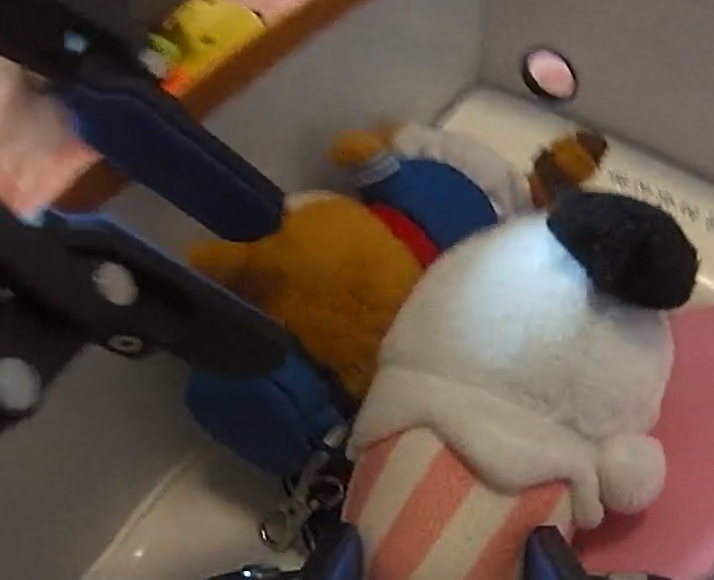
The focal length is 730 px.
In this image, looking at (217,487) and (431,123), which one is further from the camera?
(431,123)

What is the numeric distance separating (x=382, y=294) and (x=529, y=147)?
0.121 metres

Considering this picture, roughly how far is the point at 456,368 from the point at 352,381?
40mm

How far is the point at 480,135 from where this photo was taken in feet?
0.887

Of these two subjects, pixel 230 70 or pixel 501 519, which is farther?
pixel 230 70

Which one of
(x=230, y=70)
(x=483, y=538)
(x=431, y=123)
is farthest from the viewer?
(x=431, y=123)

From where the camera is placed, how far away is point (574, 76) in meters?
0.262

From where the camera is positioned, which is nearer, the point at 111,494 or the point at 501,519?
the point at 501,519

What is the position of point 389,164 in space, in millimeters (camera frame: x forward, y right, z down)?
(209, 9, -36)

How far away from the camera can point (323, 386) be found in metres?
0.171

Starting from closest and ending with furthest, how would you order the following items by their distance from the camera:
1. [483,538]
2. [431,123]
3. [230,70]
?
[483,538], [230,70], [431,123]

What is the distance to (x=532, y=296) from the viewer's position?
0.136 metres

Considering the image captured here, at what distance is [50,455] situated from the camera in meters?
0.169

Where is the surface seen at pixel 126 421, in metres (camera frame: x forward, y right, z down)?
(0.188, -0.062, 0.034)

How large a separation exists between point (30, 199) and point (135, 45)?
0.687ft

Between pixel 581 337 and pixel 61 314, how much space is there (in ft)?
0.295

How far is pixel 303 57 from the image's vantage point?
186 millimetres

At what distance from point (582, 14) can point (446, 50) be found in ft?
0.165

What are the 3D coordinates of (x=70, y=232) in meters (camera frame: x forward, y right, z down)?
(0.102, -0.042, -0.009)

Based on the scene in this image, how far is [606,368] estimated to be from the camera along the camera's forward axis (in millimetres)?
131

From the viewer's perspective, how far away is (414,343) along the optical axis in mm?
146

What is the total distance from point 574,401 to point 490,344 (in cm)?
1.9

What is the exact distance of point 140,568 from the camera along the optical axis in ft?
0.640
